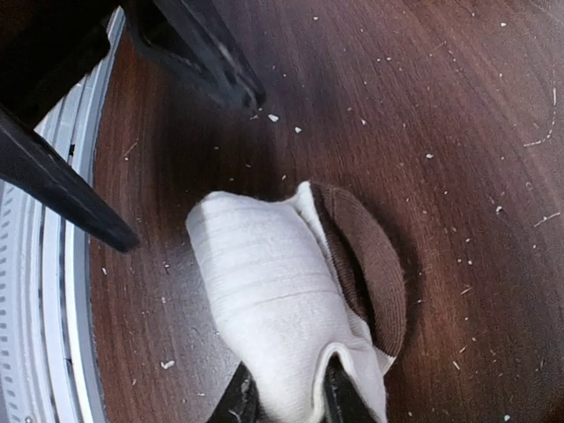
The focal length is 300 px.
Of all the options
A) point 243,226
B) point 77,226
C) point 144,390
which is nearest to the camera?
point 77,226

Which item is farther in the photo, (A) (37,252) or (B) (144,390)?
(A) (37,252)

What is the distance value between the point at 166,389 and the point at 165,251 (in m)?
0.068

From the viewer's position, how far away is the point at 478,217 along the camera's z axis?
10.6 centimetres

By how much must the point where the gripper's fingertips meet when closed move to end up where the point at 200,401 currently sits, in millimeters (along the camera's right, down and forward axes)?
(-40, 31, 20)

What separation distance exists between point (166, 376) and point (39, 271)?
0.127 meters

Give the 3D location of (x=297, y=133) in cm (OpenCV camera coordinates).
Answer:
(0.5, -3.5, 13.5)

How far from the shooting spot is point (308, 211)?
4.08 inches

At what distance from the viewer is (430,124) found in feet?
0.397

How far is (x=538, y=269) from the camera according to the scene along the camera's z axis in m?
0.093

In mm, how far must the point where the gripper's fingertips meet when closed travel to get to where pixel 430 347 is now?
54

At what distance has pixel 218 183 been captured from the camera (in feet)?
0.454

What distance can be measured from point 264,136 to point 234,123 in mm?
19

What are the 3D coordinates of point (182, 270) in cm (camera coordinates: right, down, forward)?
(-4.7, 2.8, 13.1)

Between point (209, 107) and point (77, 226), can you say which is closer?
point (77, 226)

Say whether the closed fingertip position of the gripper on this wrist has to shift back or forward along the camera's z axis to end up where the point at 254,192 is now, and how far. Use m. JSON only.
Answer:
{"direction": "forward", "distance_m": 0.040}

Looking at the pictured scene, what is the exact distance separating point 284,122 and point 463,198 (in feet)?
0.290

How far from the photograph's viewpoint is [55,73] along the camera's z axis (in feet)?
0.278

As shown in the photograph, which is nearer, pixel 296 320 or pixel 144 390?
pixel 296 320

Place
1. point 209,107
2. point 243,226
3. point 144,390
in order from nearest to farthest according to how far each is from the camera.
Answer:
point 243,226, point 144,390, point 209,107

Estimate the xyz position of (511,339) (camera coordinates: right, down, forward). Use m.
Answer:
(0.091, 0.052, 0.089)

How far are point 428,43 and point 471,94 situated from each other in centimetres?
3.9

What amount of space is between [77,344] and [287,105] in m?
0.179

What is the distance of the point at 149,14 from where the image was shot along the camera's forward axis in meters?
0.091

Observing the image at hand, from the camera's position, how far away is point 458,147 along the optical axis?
4.53 inches

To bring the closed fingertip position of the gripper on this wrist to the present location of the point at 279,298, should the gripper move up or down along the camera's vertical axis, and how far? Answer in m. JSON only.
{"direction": "up", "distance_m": 0.031}

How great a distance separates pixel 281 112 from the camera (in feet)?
0.462
